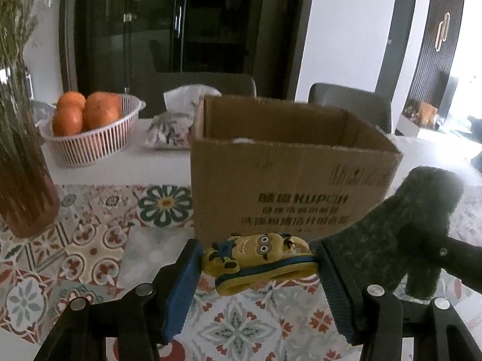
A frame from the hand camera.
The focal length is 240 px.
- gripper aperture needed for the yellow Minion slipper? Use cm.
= 2.3
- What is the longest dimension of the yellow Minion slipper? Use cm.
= 5.2
